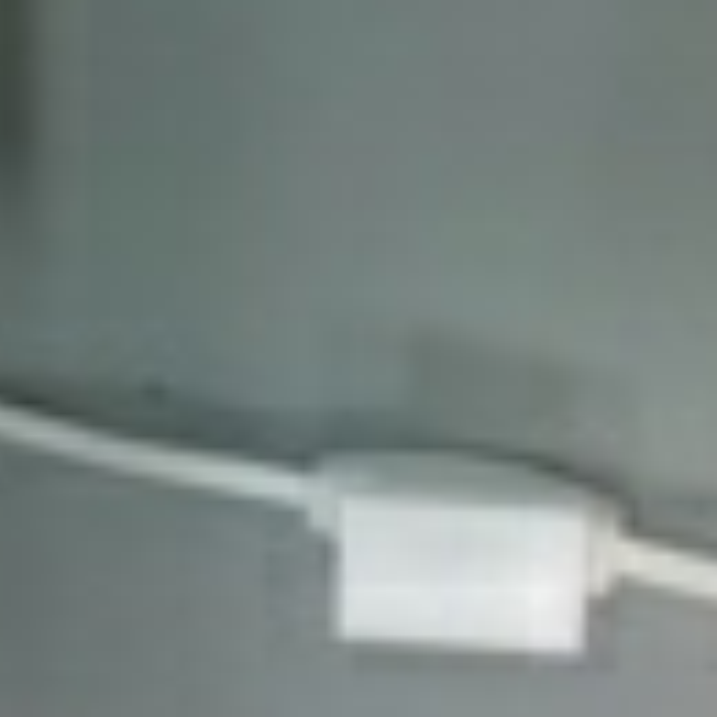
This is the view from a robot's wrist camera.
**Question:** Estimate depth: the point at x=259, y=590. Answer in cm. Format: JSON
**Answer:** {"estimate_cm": 34}

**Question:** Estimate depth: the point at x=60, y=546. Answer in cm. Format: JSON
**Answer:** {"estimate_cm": 35}

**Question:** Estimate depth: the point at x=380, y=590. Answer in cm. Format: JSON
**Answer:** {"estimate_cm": 30}

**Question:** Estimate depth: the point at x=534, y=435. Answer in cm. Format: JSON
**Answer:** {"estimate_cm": 30}

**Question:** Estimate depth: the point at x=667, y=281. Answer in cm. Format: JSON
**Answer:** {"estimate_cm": 28}

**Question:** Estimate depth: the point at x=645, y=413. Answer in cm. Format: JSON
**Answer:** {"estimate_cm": 30}

